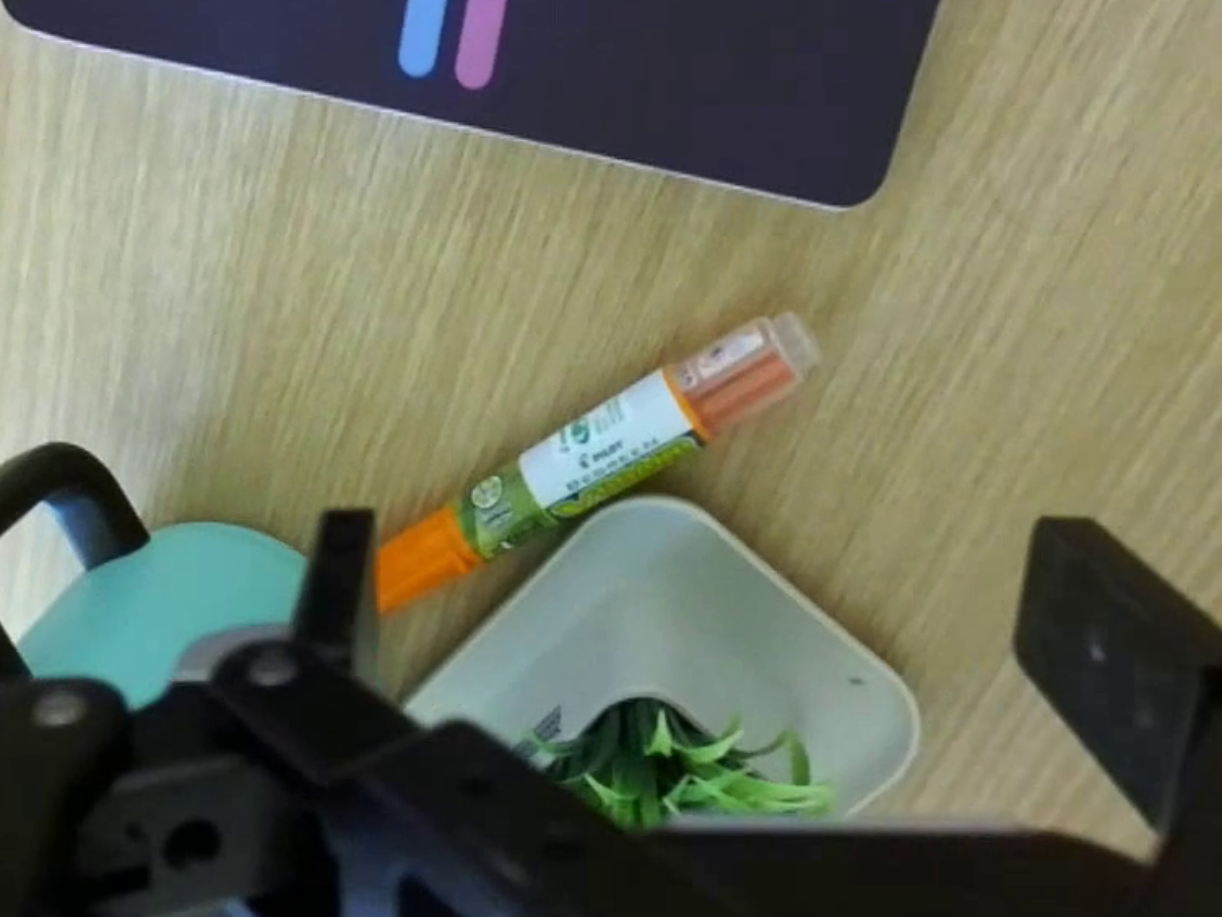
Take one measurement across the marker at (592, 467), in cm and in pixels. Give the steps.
Actual size ≈ 2.2 cm
Opposite edges: (568, 423), (609, 498)
Size in the image = √((609 − 568)² + (498 − 423)²) = 85 px
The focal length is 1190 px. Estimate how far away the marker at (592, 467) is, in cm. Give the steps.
Distance from the camera = focal length × actual size / size in the image = 1190 × 2.2 / 85 = 30.8 cm
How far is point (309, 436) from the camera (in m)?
0.317
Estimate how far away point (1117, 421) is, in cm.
29.7
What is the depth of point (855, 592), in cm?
31.8
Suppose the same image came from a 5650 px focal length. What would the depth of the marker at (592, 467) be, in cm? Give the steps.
Distance from the camera = focal length × actual size / size in the image = 5650 × 2.2 / 85 = 146.2 cm
